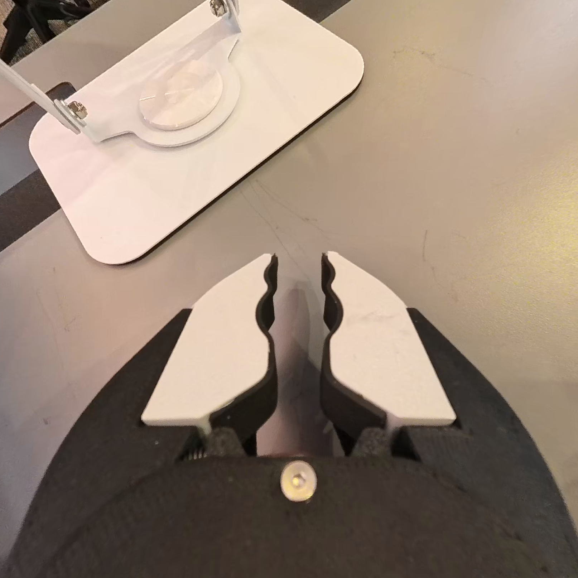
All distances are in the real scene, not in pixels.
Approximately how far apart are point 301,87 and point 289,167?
0.204 feet

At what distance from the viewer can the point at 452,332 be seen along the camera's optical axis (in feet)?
0.458

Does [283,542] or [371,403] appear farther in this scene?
[371,403]

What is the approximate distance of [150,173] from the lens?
198 mm

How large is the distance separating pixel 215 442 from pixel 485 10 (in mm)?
299

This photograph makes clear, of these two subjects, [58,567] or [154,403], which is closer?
[58,567]

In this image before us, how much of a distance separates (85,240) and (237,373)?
0.579 ft

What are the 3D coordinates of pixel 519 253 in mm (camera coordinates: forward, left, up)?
(143, -119, 19)

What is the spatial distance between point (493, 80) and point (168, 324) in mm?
233

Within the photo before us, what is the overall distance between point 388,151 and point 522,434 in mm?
163

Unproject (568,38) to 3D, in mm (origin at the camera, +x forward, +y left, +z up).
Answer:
(171, -177, 159)

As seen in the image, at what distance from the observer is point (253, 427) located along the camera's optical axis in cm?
7.6

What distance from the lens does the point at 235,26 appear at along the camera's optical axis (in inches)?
8.42

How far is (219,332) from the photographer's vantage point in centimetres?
8.5

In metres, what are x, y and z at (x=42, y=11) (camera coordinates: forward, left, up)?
(1.297, 1.099, 1.239)

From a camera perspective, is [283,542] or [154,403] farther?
[154,403]

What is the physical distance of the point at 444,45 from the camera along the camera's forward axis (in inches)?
7.36

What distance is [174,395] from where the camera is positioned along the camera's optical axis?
0.069 m

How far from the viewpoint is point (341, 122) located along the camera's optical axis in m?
0.186

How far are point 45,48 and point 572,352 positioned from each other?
45.8 centimetres

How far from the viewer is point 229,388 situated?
7.0cm
